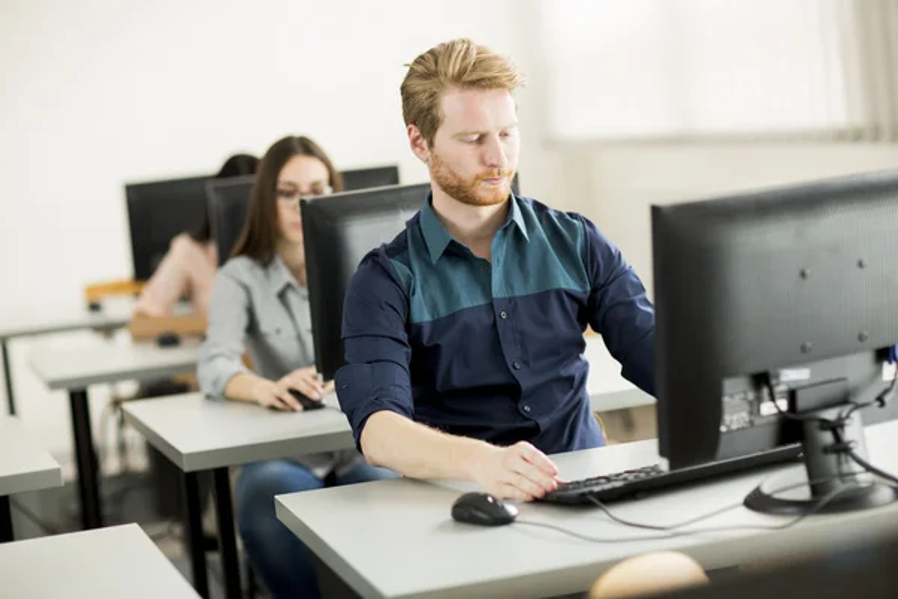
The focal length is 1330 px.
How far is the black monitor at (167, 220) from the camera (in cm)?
435.9
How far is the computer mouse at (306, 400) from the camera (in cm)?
277.5
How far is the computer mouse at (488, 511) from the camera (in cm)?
175.8
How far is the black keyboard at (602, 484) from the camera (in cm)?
182.3
